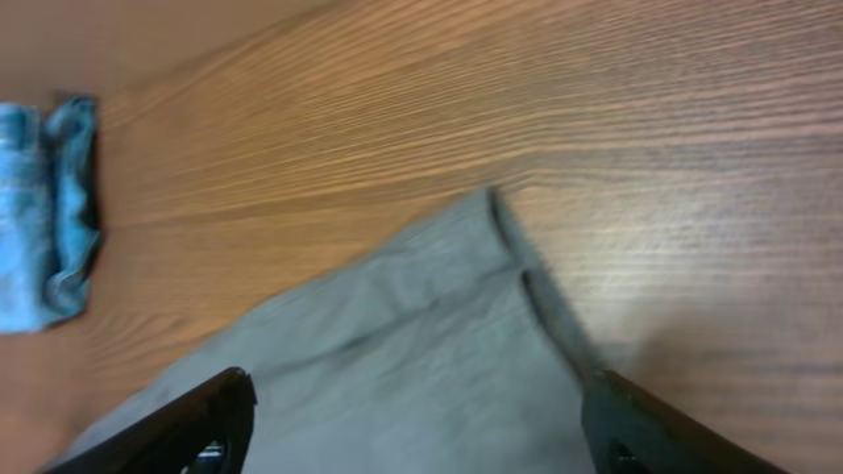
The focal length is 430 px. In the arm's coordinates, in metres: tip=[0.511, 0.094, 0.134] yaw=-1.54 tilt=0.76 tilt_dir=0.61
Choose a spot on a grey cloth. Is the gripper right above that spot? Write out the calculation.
Grey cloth: pixel (414, 377)
Going straight down, the gripper lands at: (546, 349)
Offset right in the picture ~ -0.078 m
Offset up in the picture ~ -0.020 m
Picture right, in the arm's axes = (cos(yaw), sin(yaw)) = (cos(-1.54), sin(-1.54)) = (0.031, -1.000)
Picture up, in the arm's axes = (-sin(yaw), cos(yaw)) = (1.000, 0.031)
Move = offset right * picture right + offset up * picture up = -0.078 * (0.031, -1.000) + (-0.020) * (1.000, 0.031) = (-0.022, 0.077) m
New position = tip + move = (0.511, 0.094) + (-0.022, 0.077) = (0.489, 0.171) m
Length of the move = sqrt((-0.022)**2 + 0.077**2) = 0.080 m
Lined up (within 0.02 m)? 0.080 >= 0.02, so no
